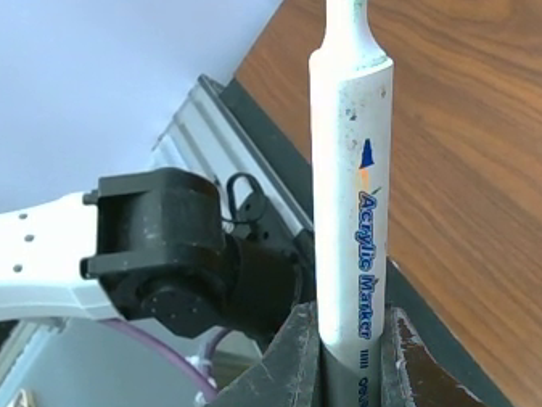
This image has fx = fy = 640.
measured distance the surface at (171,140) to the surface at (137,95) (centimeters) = 5.5
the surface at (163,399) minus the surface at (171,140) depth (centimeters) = -14.5
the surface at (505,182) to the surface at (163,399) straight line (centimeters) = 34.0
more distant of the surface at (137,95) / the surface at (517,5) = surface at (137,95)
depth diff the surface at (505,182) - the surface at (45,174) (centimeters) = -31.4
